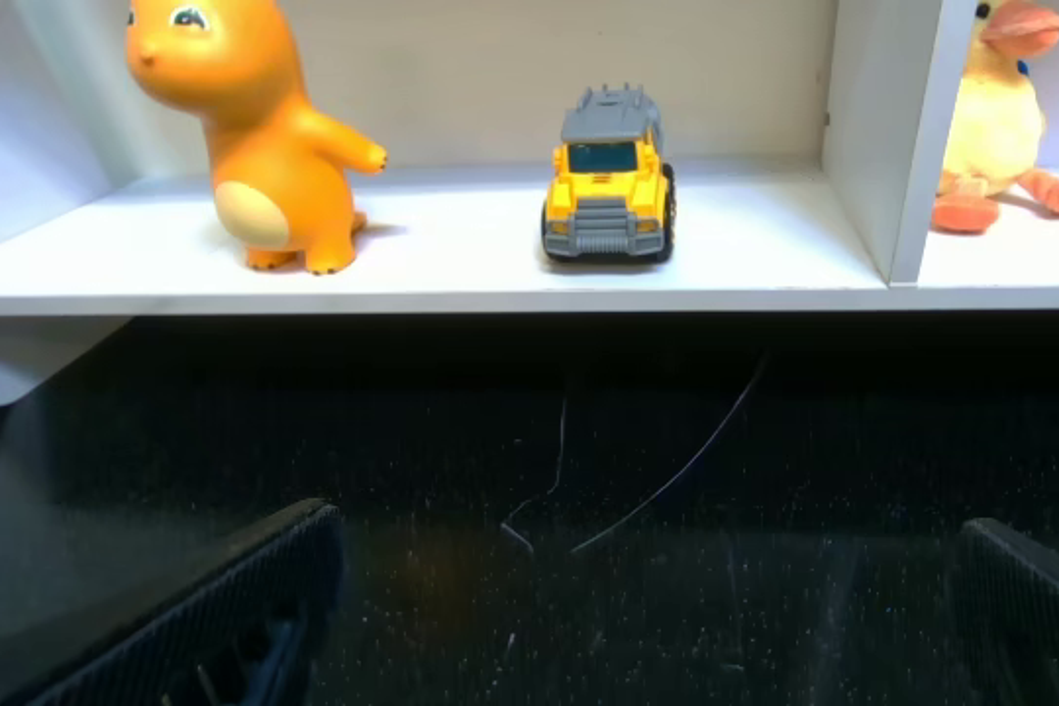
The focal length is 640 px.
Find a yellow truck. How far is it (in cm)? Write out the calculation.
Pixel: (610, 208)
Opposite edges: (608, 89), (608, 257)
Size in pixels = 257 - 89 = 168 px
Real size: about 8.1 cm
Depth = focal length * real size / size in pixels = 640 * 8.1 / 168 = 30.9 cm
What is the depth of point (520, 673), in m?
0.240
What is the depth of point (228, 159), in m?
0.295
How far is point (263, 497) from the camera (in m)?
0.328
